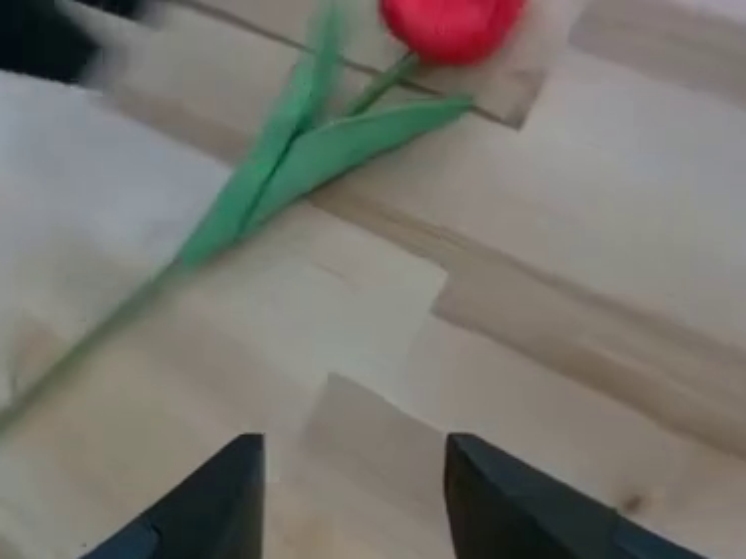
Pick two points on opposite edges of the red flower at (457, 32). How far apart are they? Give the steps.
True span ≈ 3.2 cm
Opposite edges: (393, 32), (507, 32)
Span in the image = 507 - 393 = 114 px
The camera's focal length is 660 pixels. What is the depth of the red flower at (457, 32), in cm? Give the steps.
Depth = focal length · true span / span in the image = 660 · 3.2 / 114 = 18.5 cm
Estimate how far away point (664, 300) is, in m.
0.171
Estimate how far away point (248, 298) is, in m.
0.225
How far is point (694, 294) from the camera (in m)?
0.168
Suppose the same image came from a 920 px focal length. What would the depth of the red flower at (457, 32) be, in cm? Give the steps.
Depth = focal length · true span / span in the image = 920 · 3.2 / 114 = 25.8 cm
